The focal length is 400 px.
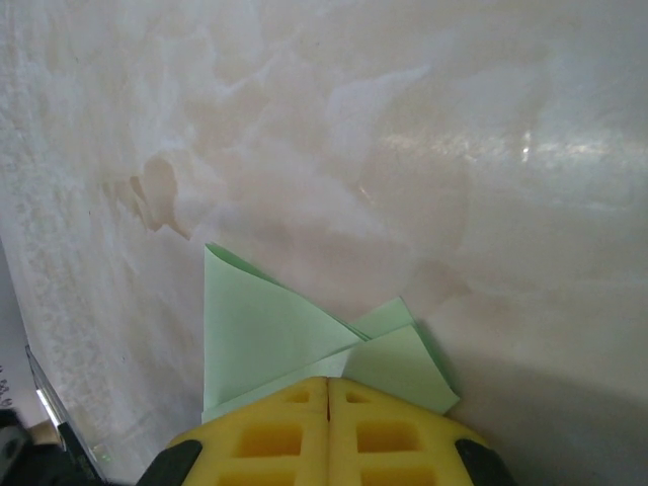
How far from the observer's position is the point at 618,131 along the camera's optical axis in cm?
4.6

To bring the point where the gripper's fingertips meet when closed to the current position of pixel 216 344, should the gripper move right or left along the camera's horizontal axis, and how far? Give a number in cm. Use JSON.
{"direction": "left", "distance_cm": 3.6}

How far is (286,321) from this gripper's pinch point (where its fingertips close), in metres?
0.021

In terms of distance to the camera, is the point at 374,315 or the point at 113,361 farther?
the point at 113,361

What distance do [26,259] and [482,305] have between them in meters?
0.473

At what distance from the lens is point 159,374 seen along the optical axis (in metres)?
0.184

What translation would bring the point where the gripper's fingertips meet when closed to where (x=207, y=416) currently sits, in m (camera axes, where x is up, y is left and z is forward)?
(-0.027, 0.044, 0.053)

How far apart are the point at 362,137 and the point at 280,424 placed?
0.053 meters

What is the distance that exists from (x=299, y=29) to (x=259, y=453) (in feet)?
0.261

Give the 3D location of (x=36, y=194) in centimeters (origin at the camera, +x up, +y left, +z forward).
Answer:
(3.9, 21.4, 29.3)

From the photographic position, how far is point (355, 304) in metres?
0.083

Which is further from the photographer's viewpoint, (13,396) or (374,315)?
(13,396)

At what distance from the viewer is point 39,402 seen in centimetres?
63.1

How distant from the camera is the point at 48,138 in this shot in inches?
9.11

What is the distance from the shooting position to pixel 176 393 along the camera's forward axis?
173mm

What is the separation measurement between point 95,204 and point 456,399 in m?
0.189

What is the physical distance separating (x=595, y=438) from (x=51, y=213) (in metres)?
0.317

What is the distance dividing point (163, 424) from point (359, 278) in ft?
0.554

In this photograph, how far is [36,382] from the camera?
61.2cm

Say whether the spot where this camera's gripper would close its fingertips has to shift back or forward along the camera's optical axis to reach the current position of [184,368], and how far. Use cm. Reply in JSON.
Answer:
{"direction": "forward", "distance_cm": 6.6}

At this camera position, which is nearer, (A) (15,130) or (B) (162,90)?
(B) (162,90)

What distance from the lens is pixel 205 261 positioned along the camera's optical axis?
12.5cm

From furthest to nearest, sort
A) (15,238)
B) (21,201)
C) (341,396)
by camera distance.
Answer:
1. (15,238)
2. (21,201)
3. (341,396)

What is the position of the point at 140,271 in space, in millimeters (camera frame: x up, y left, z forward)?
(-11, 79, 171)

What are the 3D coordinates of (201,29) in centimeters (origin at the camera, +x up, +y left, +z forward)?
(5.5, 3.1, 9.9)

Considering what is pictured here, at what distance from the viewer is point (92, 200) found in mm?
197

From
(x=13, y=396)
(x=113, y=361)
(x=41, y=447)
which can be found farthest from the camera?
(x=13, y=396)
